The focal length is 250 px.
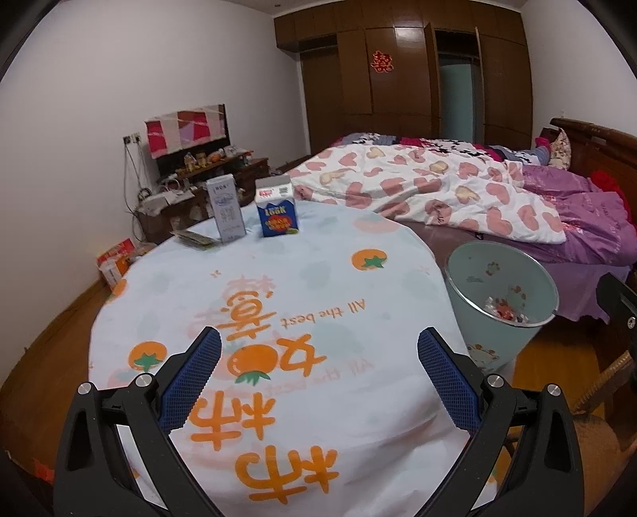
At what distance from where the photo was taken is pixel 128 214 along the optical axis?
1.59 meters

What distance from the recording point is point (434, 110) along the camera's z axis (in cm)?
245.1

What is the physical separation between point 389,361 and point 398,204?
0.74 m

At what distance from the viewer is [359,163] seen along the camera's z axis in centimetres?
117.6

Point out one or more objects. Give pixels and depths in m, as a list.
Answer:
- pale green bin (499, 294): 0.415 m
- flat wrapper (191, 238): 0.470 m
- round table (278, 302): 0.318 m
- cluttered TV stand (199, 179): 1.882 m
- grey-white carton (227, 208): 0.457 m
- blue-and-white milk carton (276, 206): 0.453 m

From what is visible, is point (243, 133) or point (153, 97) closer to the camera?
point (153, 97)

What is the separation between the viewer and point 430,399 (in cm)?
18.2

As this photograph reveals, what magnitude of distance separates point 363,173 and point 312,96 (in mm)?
3567

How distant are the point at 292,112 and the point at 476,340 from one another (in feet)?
13.57

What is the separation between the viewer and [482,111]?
206.2cm

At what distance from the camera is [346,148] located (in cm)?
130.2

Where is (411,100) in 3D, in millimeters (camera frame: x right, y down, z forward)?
(1208, -2090, 2522)

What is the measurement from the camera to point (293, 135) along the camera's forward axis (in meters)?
3.66

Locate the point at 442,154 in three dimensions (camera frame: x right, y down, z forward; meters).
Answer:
(0.676, -0.590, 1.132)

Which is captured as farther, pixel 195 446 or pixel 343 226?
pixel 343 226

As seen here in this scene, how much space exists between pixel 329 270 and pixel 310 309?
8.2 cm

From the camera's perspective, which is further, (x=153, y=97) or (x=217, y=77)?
(x=217, y=77)

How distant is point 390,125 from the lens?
9.364 feet
